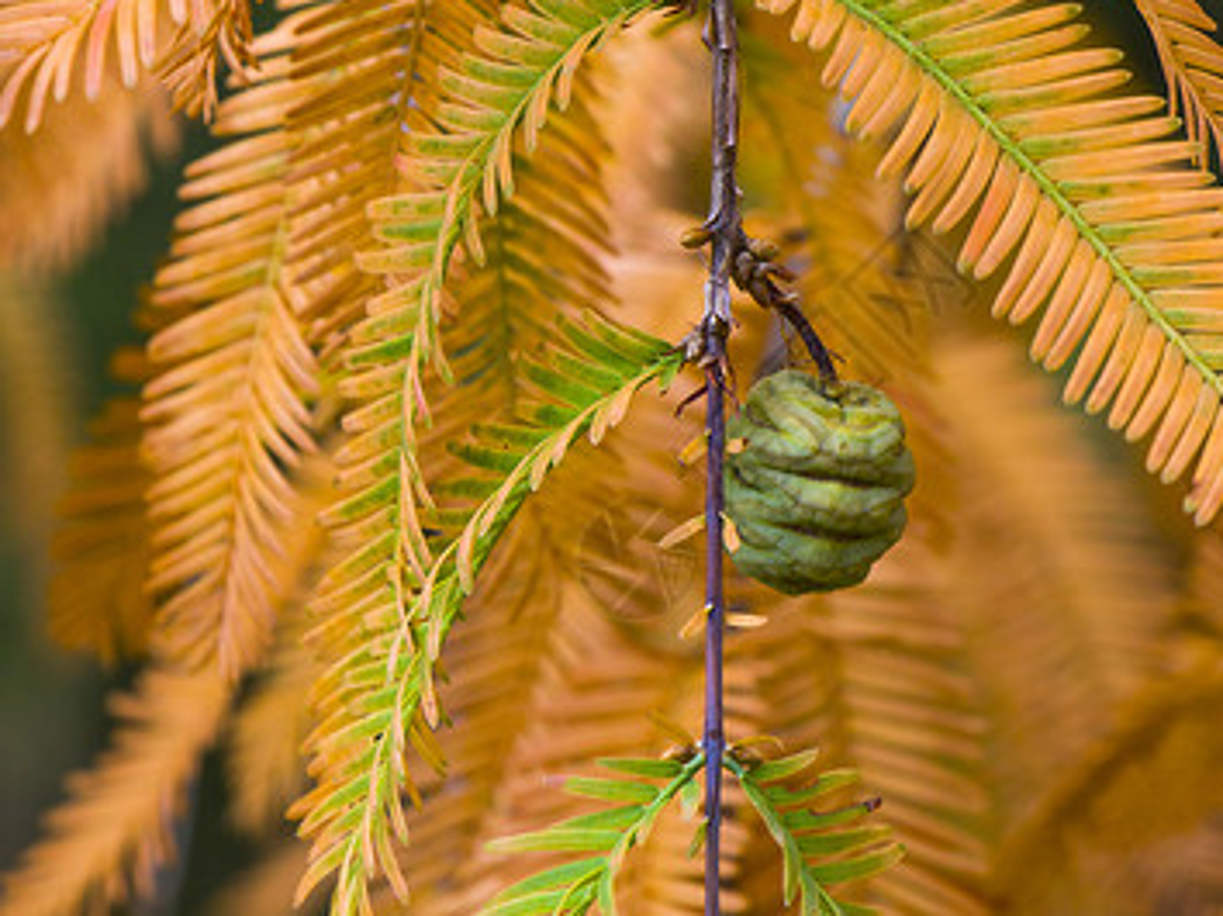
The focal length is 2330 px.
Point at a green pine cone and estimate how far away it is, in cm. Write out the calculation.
Location: (817, 482)
Opposite edges: (806, 592), (827, 381)
Size in the image = sqrt((827 - 806)^2 + (592 - 381)^2) = 212 px
Real size: about 1.8 cm
Distance from the camera = focal length * real size / size in the image = 2330 * 1.8 / 212 = 19.8 cm
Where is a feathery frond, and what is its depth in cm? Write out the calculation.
Location: (226, 392)
Opposite edges: (219, 668), (267, 60)
Size in the image = sqrt((267 - 219)^2 + (668 - 60)^2) = 610 px
Real size: about 6.4 cm
Distance from the camera = focal length * real size / size in the image = 2330 * 6.4 / 610 = 24.4 cm
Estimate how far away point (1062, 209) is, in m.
0.203
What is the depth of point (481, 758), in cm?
28.3
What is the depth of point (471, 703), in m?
0.286
